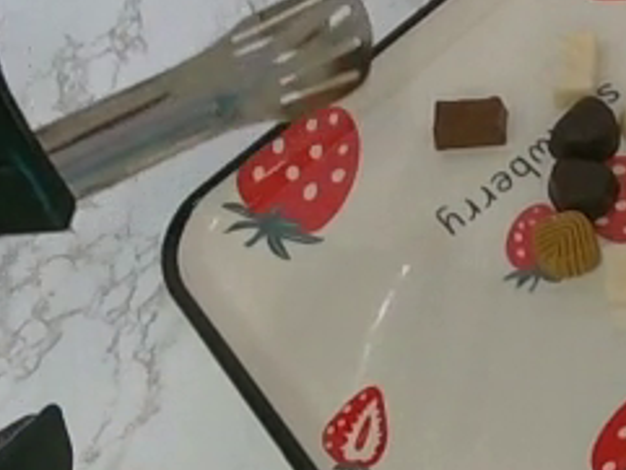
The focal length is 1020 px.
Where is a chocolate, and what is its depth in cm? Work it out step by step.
Pixel: (585, 133)
Opposite edges: (554, 128), (619, 128)
Span in the image = 619 - 554 = 65 px
Physical span: about 3.0 cm
Distance from the camera = focal length * physical span / span in the image = 1020 * 3.0 / 65 = 47.1 cm
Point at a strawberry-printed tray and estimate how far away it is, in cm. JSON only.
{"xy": [453, 398], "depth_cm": 45.4}
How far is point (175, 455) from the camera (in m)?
0.488
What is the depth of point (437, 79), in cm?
52.7
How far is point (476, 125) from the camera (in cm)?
49.6
